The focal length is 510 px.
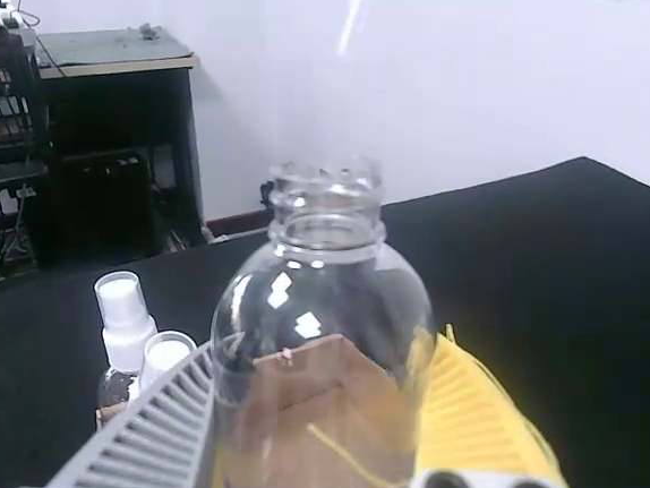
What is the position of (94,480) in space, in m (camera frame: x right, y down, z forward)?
(-0.035, 0.036, 0.078)

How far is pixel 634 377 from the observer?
40.8 centimetres

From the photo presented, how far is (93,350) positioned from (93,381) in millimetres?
38

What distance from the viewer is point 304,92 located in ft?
5.146

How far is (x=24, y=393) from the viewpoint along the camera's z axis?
14.79 inches

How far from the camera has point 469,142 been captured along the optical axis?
1037mm

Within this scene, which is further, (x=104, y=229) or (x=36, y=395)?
(x=104, y=229)

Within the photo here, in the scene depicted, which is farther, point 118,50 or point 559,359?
point 118,50

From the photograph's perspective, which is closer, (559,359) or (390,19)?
(559,359)

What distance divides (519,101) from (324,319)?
0.934 meters

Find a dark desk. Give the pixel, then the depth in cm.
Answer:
(182, 120), 195.0 cm

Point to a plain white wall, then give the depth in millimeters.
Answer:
(502, 80), 938 millimeters

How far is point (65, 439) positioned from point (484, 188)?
61.2 centimetres

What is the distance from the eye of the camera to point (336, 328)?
0.091m

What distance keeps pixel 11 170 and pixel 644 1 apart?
126.4 cm

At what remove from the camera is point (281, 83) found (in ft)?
5.472

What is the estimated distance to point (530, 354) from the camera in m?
0.431

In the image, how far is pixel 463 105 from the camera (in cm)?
102.6

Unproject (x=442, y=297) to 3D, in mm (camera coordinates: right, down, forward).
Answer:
(115, 52, 504)
